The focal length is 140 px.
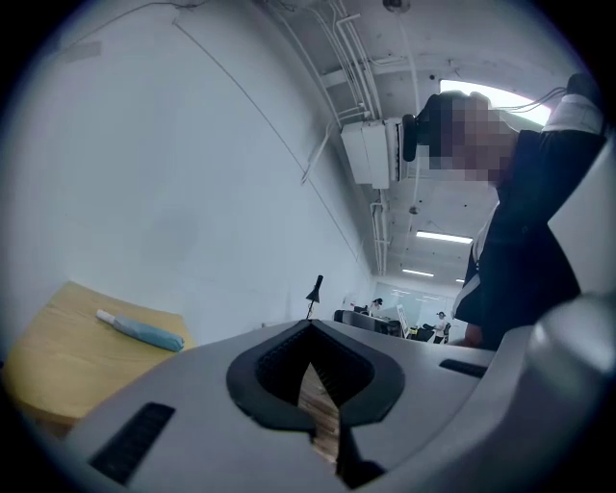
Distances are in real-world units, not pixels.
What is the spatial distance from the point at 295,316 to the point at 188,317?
3.628ft

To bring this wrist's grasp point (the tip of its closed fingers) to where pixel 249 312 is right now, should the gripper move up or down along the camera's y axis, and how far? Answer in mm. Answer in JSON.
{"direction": "down", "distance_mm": 450}

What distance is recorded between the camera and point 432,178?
182.7 cm

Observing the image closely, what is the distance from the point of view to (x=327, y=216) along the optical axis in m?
1.806

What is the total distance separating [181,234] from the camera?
594 millimetres

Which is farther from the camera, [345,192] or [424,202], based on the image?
[424,202]

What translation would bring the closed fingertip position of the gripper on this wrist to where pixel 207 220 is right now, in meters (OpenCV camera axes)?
(-0.561, -0.197, 0.587)

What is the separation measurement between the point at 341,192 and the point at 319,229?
807mm

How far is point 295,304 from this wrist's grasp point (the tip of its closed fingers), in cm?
149.5

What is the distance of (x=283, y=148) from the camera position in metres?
1.050

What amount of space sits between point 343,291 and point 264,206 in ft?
7.474

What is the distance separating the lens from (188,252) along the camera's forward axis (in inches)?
24.84

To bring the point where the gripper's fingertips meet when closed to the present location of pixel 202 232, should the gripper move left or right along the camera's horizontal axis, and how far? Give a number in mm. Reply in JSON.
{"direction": "left", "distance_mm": 581}

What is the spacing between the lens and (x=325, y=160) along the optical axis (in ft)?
5.236

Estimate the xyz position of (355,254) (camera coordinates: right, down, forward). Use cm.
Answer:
(102.1, 18.3, 305.7)

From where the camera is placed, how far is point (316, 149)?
1401 mm

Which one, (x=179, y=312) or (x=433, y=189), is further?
(x=433, y=189)

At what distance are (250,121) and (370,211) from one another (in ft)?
9.654

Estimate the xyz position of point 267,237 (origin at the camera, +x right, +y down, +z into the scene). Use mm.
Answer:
(-312, -67, 1071)

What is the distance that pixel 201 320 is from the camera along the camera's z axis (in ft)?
2.307

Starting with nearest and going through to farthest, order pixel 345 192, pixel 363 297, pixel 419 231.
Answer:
pixel 345 192 < pixel 419 231 < pixel 363 297

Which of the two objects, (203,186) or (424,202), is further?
(424,202)

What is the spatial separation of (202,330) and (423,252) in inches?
245.58

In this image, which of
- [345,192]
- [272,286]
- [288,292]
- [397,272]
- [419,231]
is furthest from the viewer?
[397,272]

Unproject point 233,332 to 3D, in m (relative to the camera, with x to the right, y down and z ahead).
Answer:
(-0.540, 0.624, 0.889)

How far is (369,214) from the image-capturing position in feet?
10.566

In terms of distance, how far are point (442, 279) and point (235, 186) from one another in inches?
287.75
